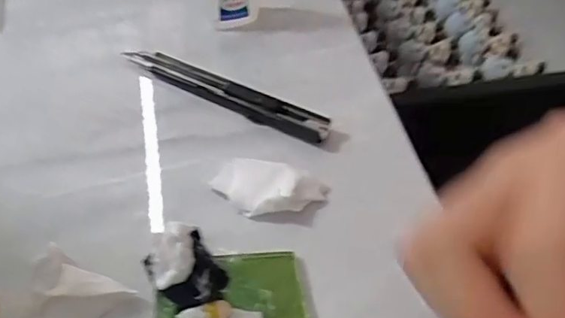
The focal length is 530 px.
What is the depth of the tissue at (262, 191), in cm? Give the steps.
Opposite edges: (209, 183), (326, 198)
Real span parallel to the image plane ≈ 5.8 cm
Apparent span = √((326 − 209)² + (198 − 183)²) = 118 px
Depth = focal length × real span ÷ apparent span = 530 × 5.8 ÷ 118 = 26.1 cm
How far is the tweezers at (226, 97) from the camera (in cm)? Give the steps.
Opposite edges: (123, 55), (329, 134)
Real span parallel to the image plane ≈ 12.7 cm
Apparent span = √((329 − 123)² + (134 − 55)²) = 221 px
Depth = focal length × real span ÷ apparent span = 530 × 12.7 ÷ 221 = 30.5 cm
